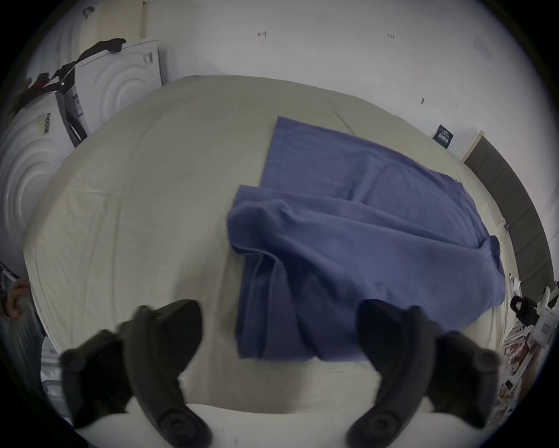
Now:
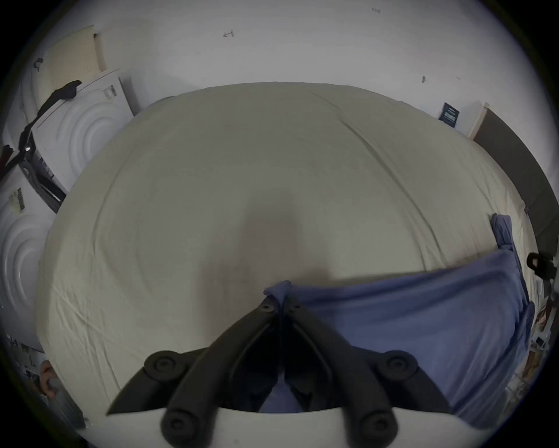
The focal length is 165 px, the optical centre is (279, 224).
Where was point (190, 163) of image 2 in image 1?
[225, 113]
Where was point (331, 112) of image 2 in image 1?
[328, 106]
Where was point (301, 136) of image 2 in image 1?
[302, 113]
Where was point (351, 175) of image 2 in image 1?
[330, 135]
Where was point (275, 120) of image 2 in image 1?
[286, 103]
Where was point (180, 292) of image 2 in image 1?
[210, 161]
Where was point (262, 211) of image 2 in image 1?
[271, 136]
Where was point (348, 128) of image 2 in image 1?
[337, 116]
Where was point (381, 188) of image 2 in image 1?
[349, 144]
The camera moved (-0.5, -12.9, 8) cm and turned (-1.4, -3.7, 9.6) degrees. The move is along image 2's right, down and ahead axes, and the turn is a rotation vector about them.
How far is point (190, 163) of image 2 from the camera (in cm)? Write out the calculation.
Same point in image 1: (225, 113)
Lens distortion: too large to triangulate
Depth by eye ≈ 20.3 cm
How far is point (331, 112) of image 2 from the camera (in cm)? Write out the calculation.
Same point in image 1: (328, 106)
Lens distortion: too large to triangulate
Depth by eye ≈ 29.4 cm
